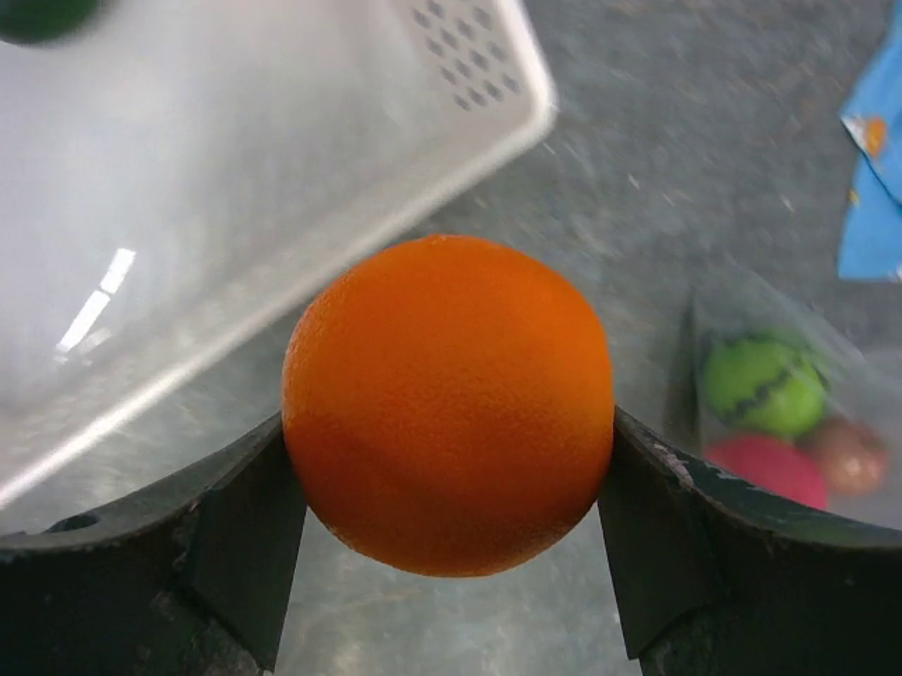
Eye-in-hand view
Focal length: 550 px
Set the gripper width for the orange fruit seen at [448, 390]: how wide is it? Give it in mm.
Probably around 69 millimeters.
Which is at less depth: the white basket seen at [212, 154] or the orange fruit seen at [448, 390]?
The orange fruit, by the look of it.
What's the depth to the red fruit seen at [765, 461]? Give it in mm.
The camera is 380 millimeters from the red fruit seen at [765, 461].
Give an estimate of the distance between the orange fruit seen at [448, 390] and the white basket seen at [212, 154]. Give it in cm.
About 22.3 centimeters apart.
